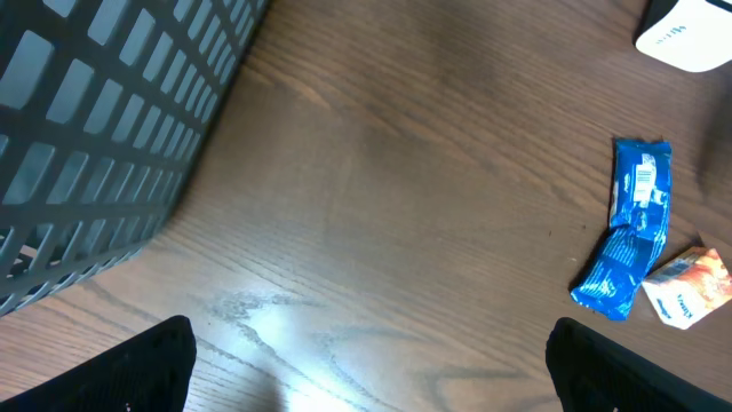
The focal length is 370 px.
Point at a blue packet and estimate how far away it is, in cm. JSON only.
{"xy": [634, 244], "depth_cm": 37.0}
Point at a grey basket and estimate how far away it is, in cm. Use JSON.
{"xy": [118, 66], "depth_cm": 17.6}
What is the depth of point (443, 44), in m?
0.38
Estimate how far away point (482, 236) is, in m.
0.38
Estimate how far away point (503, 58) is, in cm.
38.4
